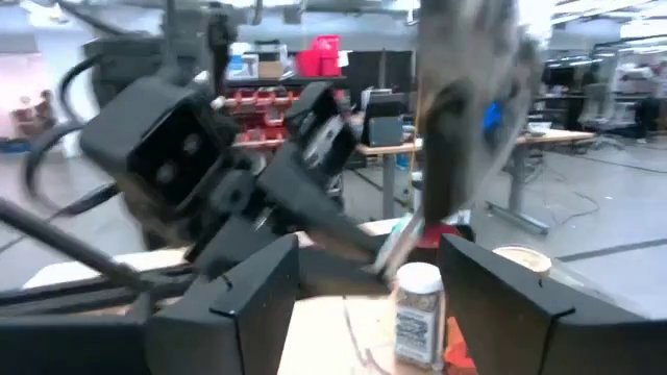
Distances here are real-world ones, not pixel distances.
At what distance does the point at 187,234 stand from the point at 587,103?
6.579m

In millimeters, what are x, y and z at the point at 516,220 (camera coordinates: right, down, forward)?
(1543, 269, 2850)

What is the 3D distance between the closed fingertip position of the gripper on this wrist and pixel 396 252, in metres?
0.034

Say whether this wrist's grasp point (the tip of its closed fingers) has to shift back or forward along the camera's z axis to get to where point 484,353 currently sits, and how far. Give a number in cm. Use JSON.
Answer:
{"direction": "back", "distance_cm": 2.9}

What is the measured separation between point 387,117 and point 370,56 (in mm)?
2711

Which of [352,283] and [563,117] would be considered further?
[563,117]

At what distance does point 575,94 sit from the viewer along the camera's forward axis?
5.151 metres

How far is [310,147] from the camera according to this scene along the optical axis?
212mm

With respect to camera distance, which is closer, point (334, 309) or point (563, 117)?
point (334, 309)

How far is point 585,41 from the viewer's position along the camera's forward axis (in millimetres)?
5027

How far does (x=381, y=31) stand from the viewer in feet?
16.099

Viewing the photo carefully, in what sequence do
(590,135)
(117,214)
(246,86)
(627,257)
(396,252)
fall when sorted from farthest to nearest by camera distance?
(117,214) > (590,135) > (627,257) > (246,86) > (396,252)

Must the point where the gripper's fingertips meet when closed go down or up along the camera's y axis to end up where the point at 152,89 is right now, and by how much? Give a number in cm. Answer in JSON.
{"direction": "up", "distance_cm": 6.7}

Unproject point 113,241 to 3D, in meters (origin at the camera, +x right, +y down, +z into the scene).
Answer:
(-1.734, 0.408, 2.601)

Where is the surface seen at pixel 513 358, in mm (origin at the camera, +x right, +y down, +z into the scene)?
(37, 35, 69)

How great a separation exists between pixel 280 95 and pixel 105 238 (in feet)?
6.203

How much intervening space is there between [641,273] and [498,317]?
8.974 feet

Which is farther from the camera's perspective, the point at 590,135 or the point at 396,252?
the point at 590,135

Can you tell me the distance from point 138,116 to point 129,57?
0.083 m

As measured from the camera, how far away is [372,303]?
1.619ft

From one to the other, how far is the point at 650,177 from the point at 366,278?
5.195 metres

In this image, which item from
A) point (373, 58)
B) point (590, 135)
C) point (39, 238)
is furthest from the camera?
point (373, 58)

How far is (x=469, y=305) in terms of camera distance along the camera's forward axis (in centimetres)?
8.6

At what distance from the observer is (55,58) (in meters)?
4.384

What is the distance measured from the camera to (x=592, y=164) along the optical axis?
4.464 metres

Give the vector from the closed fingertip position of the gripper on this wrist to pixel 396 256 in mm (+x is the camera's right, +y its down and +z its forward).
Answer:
(15, 10, 30)

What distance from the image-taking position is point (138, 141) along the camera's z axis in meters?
0.146
